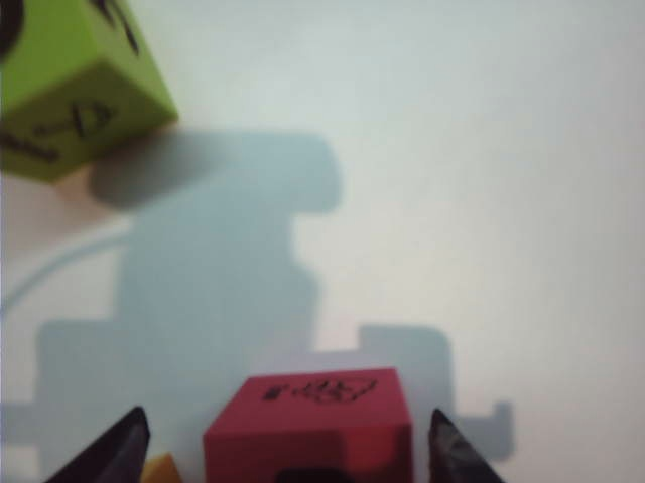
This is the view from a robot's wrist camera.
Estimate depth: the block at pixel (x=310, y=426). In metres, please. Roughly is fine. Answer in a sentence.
Looking through the camera, the block at pixel (x=310, y=426) is about 0.11 m away.

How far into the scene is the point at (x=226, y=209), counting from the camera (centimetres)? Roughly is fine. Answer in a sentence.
In this image, the depth of the point at (x=226, y=209) is roughly 16 cm.

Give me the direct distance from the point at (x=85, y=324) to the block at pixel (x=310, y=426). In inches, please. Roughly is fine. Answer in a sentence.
Going straight from the point at (x=85, y=324) to the block at pixel (x=310, y=426) covers 4 in.

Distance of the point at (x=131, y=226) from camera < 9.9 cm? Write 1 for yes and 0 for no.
0

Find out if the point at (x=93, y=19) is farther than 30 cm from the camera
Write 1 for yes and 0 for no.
0

